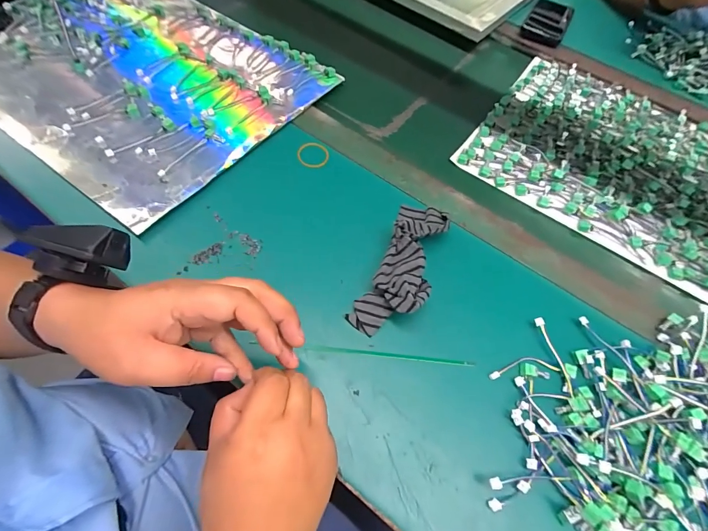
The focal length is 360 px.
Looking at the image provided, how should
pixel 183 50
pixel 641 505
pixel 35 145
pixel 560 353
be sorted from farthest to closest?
pixel 183 50, pixel 35 145, pixel 560 353, pixel 641 505

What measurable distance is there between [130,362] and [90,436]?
0.451 feet

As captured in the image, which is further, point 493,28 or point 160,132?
point 493,28

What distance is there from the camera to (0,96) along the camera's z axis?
1.623ft

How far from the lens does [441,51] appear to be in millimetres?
659

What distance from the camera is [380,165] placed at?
483mm

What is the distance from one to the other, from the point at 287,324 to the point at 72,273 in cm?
15.3

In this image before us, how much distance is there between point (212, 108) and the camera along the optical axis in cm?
50.2

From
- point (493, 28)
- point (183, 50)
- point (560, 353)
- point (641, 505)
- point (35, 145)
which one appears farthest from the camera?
point (493, 28)

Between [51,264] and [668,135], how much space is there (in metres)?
0.793

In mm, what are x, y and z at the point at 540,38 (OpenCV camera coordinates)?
(349, -426, 668)

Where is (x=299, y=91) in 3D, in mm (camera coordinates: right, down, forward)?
(-82, -263, 538)

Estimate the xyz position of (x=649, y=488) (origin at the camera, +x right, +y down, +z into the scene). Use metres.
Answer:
(0.248, 0.188, 0.299)

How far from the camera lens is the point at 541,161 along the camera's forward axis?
1.673ft

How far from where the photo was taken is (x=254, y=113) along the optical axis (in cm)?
50.5

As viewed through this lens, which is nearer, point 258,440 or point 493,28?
point 258,440

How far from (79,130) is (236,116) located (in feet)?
0.671

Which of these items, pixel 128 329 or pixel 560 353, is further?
pixel 560 353

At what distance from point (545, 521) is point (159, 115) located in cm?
63.3

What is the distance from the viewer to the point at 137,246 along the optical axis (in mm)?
398

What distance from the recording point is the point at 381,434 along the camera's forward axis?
1.064 ft

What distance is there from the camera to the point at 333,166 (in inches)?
18.98

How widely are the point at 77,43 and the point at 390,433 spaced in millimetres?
730
